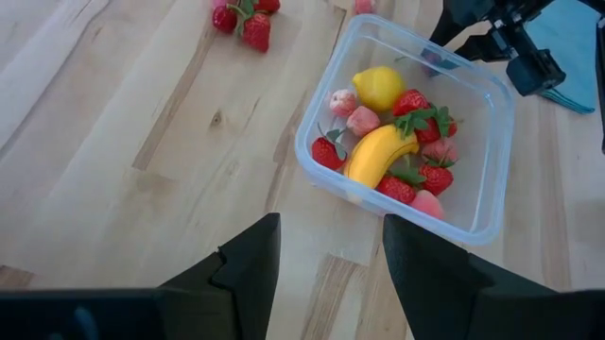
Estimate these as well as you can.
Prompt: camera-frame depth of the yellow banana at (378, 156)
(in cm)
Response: 26.9 centimeters

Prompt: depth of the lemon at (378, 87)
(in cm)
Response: 29.1 centimeters

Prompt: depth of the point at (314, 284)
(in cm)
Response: 25.4 centimeters

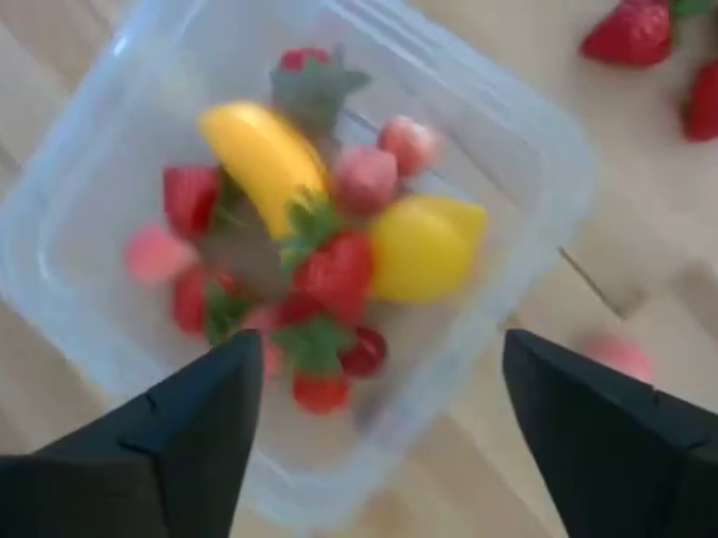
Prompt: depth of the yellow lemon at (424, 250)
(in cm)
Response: 19.3 centimeters

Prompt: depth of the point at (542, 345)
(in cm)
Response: 9.7 centimeters

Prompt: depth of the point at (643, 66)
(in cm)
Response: 21.4 centimeters

